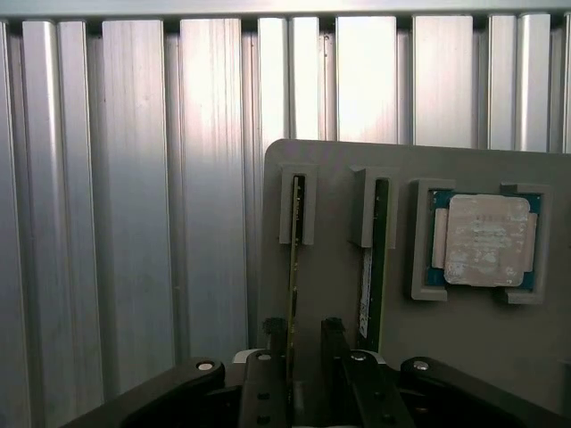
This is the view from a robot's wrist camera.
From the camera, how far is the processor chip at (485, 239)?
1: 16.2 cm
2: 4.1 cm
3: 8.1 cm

1

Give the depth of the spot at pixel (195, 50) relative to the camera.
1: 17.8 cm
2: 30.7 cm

1

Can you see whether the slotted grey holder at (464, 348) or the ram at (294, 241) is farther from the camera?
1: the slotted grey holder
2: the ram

1

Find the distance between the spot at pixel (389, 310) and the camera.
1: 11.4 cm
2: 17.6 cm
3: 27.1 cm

2

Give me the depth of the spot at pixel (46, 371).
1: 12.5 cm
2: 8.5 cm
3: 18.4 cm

3

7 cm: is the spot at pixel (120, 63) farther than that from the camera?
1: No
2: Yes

2

